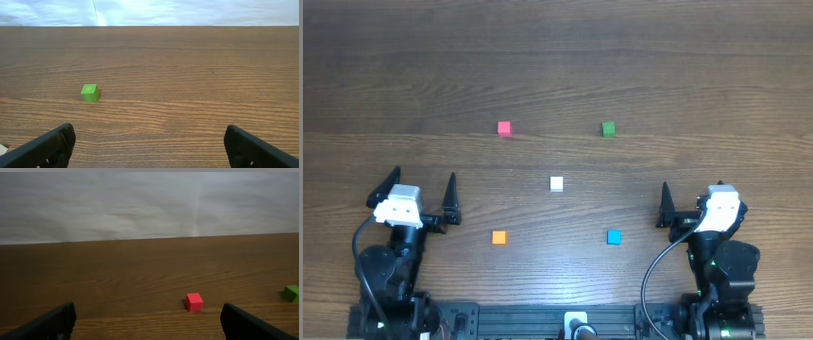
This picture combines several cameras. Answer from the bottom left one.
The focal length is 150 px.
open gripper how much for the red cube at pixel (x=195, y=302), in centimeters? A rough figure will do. Around 3 cm.
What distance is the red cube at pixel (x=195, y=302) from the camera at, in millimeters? Around 299 mm.
